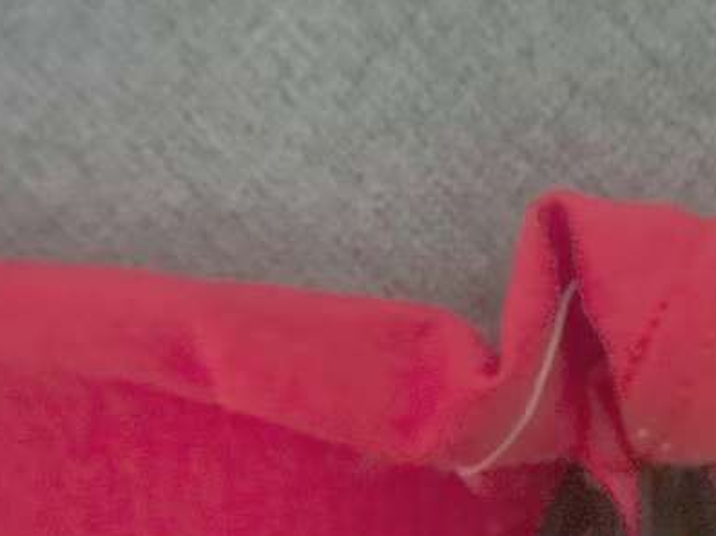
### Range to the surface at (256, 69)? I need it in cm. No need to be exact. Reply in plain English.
From the viewpoint of this photo, the surface at (256, 69) is 11 cm away.

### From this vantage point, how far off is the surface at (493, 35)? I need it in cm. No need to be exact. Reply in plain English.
The depth of the surface at (493, 35) is 10 cm.

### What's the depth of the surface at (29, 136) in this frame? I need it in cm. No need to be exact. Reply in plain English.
Along the camera's viewing axis, the surface at (29, 136) is 12 cm out.

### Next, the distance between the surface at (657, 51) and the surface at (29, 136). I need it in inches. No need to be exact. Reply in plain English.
The 3D distance between the surface at (657, 51) and the surface at (29, 136) comes to 3 in.

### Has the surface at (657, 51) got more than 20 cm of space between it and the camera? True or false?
False

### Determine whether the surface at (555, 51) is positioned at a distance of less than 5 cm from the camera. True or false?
False

